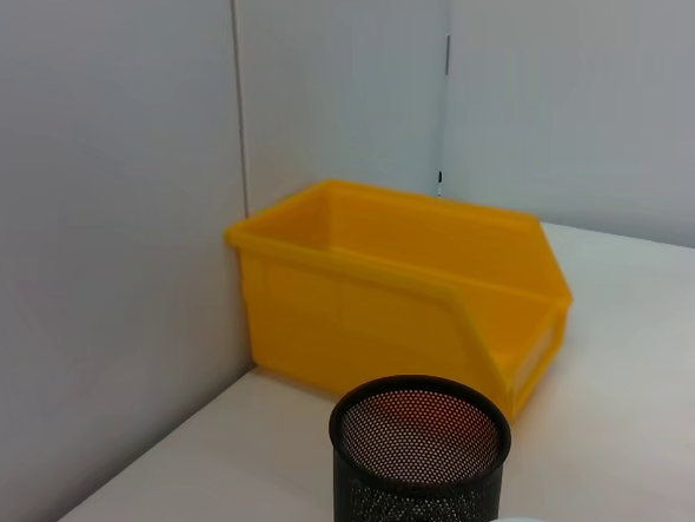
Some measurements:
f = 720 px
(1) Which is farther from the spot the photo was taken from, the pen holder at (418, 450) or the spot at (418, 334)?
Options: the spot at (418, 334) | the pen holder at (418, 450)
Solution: the spot at (418, 334)
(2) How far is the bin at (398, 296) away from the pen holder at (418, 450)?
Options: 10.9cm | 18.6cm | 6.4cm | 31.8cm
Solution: 10.9cm
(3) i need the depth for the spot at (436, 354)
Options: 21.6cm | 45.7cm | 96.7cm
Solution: 45.7cm
